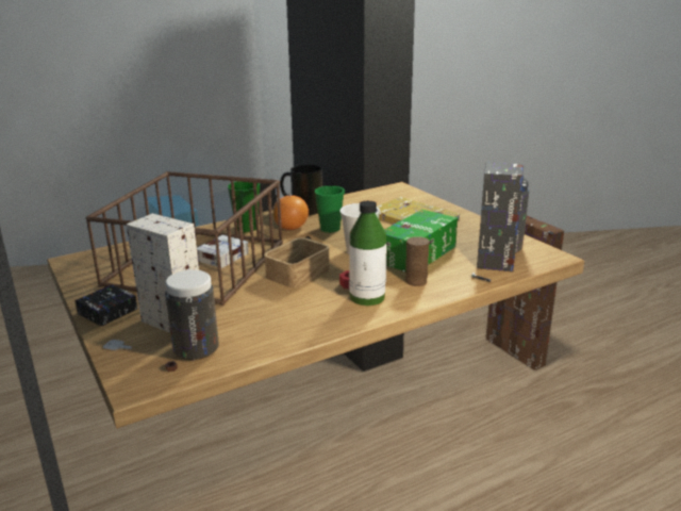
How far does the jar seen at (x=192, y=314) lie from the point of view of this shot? approximately 0.96 meters
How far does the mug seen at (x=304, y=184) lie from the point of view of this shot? approximately 1.53 meters
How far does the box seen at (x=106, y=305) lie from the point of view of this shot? approximately 1.10 meters
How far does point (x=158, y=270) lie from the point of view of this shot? approximately 1.03 meters
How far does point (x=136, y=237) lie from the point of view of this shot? approximately 1.03 meters
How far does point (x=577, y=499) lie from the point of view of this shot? approximately 1.99 meters
